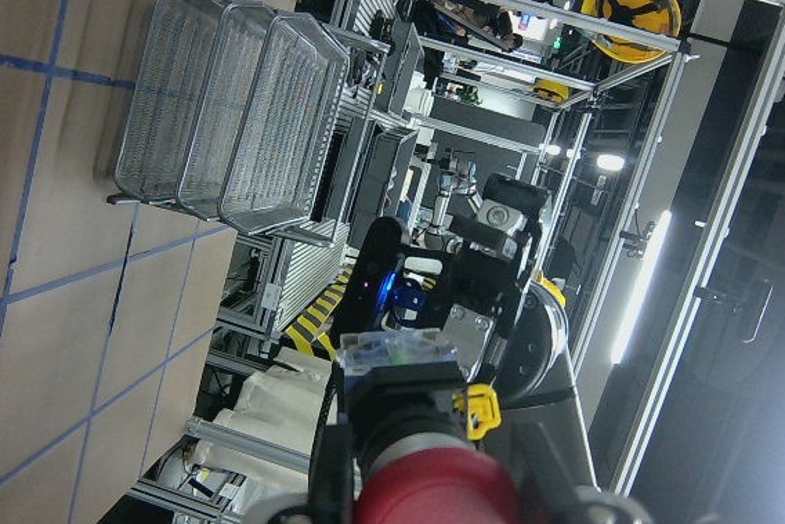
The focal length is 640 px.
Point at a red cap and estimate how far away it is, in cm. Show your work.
Pixel: (441, 503)
Edges: (355, 503), (517, 503)
Span in the image = 517 - 355 = 162 px
Physical span ≈ 3.4 cm
Depth = focal length * physical span / span in the image = 640 * 3.4 / 162 = 13.4 cm
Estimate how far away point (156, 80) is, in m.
0.791
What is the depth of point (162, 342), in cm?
112.2
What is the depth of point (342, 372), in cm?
18.1
